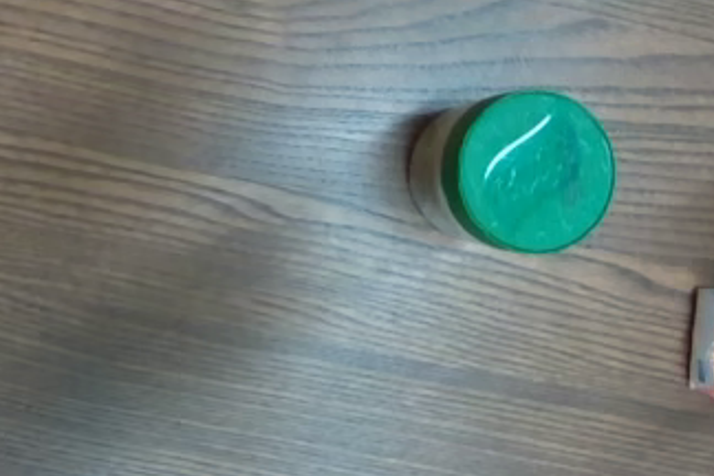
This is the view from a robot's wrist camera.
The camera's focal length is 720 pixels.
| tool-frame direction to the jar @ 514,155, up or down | Down. |
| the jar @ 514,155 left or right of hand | Right. |
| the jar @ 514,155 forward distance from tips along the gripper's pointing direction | 7.1 in. |
